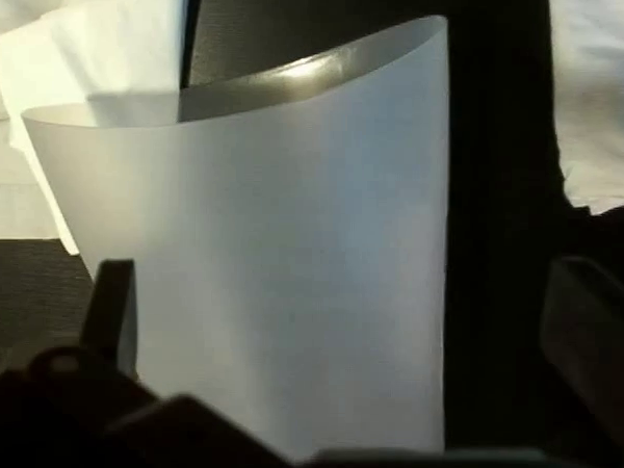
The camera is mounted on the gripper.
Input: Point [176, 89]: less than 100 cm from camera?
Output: Yes.
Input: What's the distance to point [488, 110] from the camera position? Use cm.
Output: 54.6 cm.
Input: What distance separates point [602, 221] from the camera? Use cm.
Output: 56.7 cm.
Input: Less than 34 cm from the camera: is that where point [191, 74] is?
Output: No.
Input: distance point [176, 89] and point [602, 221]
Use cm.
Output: 31.1 cm.
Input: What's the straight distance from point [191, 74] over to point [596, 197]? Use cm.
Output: 28.8 cm.
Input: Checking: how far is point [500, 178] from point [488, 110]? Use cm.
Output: 4.9 cm.
